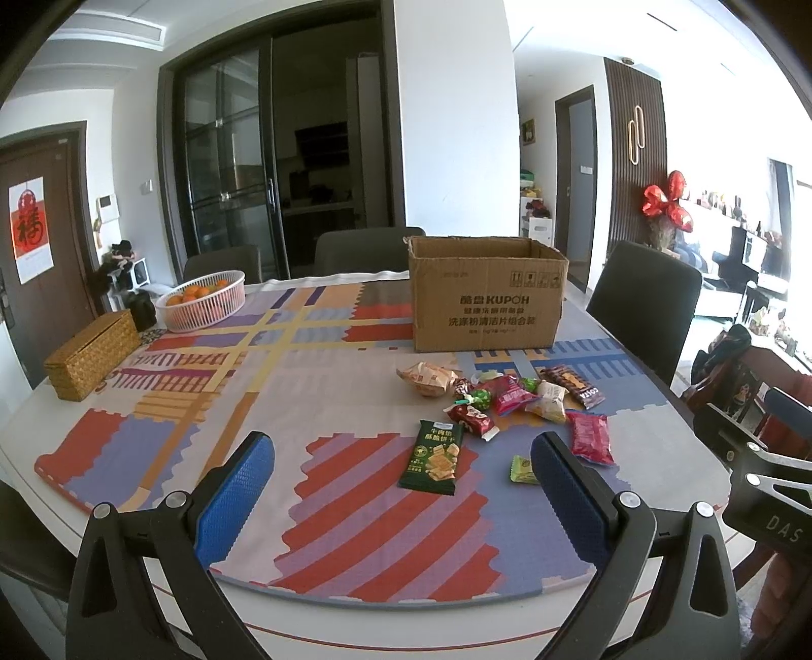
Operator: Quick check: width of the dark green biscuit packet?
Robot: Around 0.047 m
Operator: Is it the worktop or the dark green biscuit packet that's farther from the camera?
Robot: The dark green biscuit packet
